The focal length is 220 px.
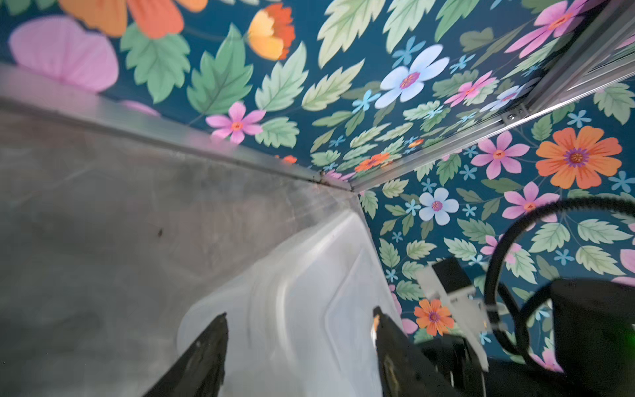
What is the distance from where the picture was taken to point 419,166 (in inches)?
22.63

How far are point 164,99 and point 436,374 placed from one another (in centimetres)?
21.8

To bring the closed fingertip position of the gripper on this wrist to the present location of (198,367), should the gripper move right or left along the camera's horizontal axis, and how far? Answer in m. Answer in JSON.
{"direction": "left", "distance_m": 0.033}

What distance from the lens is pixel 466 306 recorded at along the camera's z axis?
20.1 cm

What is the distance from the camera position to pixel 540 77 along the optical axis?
15.06 inches

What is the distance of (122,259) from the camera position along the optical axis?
11.6 cm

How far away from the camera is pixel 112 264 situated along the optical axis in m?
0.112

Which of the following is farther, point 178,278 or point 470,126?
point 470,126

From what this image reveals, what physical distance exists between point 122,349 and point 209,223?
8.3 centimetres

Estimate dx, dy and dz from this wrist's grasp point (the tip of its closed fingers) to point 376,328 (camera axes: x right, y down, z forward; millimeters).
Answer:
(30, 2, 1)

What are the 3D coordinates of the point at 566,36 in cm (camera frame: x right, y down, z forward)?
(33.4, -19.7, 28.6)

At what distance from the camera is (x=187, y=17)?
129 millimetres

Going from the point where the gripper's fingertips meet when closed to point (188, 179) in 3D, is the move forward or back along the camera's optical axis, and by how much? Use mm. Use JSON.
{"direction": "forward", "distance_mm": 72}

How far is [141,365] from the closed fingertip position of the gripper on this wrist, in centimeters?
8.5

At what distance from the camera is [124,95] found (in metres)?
0.156

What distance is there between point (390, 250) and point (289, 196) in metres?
0.439

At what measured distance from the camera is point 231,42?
15.2cm

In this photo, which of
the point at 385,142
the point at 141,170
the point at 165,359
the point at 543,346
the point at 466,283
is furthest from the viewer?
the point at 543,346

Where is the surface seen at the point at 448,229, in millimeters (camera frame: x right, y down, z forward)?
(355, 70, 557)

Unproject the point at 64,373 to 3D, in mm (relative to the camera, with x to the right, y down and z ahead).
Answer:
(-96, 64, 87)

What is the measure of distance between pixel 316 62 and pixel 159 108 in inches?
5.26

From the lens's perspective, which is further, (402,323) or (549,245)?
(402,323)

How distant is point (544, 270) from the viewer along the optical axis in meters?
0.478

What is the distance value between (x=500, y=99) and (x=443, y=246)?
0.322 m

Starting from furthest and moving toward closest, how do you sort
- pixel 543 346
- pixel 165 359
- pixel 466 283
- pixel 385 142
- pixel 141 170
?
pixel 543 346 > pixel 385 142 > pixel 466 283 > pixel 141 170 > pixel 165 359

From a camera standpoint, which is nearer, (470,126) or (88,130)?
(88,130)

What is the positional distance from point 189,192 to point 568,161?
2.312 feet
